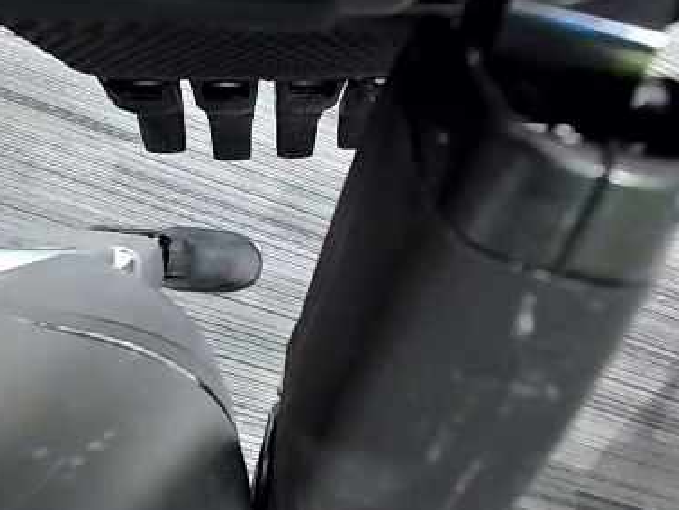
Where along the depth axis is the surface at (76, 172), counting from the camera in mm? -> 545 millimetres
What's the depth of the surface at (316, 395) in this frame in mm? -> 69 millimetres
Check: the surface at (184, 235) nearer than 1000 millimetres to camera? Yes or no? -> yes
